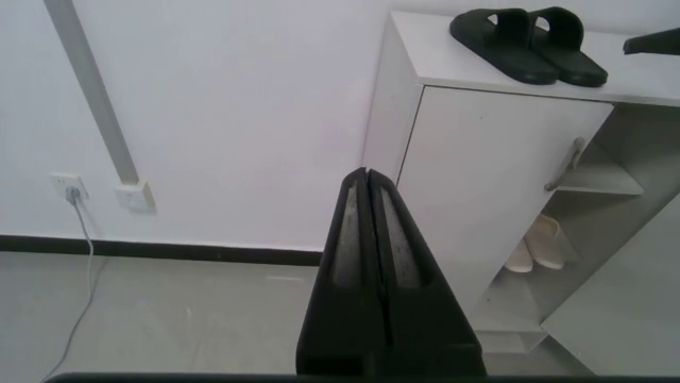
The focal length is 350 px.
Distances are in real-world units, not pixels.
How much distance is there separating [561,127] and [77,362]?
4.039ft

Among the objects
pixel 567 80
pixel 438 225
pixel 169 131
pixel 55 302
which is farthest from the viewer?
pixel 55 302

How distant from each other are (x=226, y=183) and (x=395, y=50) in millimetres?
582

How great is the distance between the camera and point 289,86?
0.767 metres

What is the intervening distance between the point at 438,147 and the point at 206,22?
0.517 metres

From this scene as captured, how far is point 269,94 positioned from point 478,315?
2.745 feet

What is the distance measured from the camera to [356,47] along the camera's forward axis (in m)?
0.714

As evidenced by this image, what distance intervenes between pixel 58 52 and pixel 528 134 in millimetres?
896

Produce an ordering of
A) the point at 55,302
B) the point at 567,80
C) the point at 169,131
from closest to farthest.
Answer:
the point at 567,80
the point at 169,131
the point at 55,302

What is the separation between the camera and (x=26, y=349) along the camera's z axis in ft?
3.003

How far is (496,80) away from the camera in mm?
456

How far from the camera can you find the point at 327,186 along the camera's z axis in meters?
0.960

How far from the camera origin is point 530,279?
102.3cm

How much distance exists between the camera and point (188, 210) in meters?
1.001

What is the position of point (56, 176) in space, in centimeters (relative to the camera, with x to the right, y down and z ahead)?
(-73.4, -5.5, 89.7)

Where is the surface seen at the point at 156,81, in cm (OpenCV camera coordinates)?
(-39.1, -25.2, 74.7)

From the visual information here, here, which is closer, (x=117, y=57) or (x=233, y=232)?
(x=117, y=57)

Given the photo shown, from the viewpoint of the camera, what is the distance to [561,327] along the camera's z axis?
91.2 centimetres

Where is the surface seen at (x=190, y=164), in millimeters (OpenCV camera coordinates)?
(-378, -85, 895)

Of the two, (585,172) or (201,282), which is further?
(201,282)

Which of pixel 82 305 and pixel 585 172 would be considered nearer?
pixel 585 172

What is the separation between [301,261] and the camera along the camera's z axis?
3.829 ft

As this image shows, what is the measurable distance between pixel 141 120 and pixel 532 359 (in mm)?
1324
